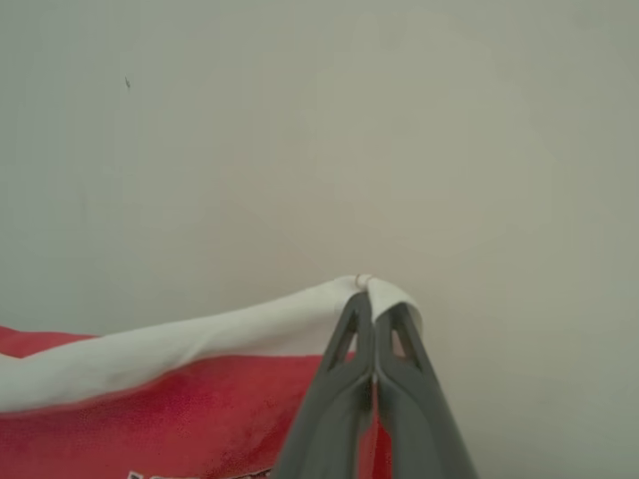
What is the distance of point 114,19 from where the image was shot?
40.4 centimetres

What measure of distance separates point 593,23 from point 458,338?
0.248 m

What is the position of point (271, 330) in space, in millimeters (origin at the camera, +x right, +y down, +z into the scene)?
(-18, 33, 163)

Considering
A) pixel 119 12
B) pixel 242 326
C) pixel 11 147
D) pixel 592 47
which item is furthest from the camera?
pixel 11 147

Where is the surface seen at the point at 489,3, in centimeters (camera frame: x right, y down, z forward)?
(11.0, -15.4, 28.9)

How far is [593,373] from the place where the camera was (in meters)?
0.322

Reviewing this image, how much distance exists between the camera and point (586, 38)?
0.270 m

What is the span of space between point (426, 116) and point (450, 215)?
7.5 cm

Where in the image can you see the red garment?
(43, 438)

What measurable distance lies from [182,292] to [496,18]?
1.202 ft

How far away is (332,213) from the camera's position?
37.6cm

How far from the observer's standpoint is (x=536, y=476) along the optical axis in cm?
36.5

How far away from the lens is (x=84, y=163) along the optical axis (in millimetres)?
464

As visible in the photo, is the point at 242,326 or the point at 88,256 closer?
the point at 242,326

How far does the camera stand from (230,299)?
0.445m

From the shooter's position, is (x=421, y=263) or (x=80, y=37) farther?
(x=80, y=37)

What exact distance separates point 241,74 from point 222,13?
4.3 cm

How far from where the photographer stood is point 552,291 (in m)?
0.319
